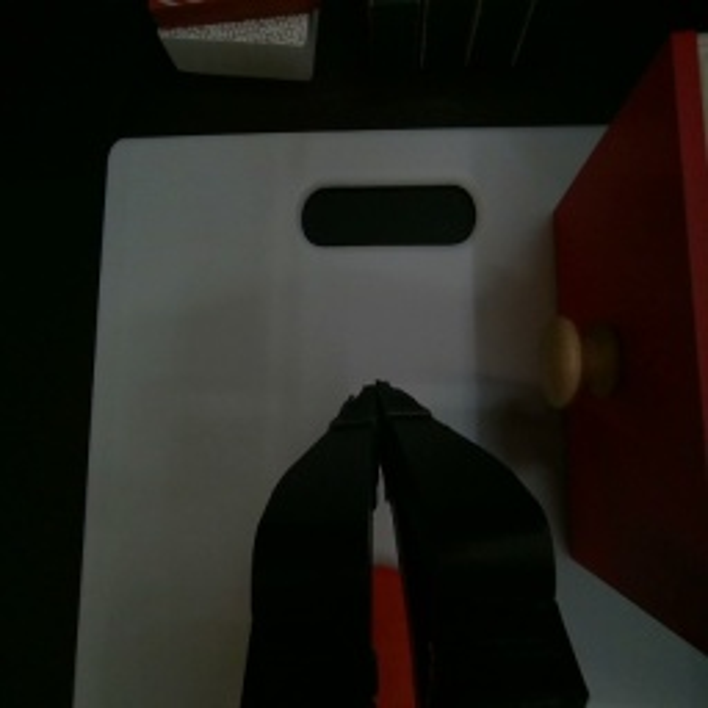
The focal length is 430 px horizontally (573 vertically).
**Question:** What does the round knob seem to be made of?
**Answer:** Light-coloured wood

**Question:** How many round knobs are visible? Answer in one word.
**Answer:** One

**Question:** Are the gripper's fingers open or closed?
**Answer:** The gripper's fingers are closed, with their tips together.

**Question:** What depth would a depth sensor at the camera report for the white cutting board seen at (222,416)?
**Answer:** 192 millimetres.

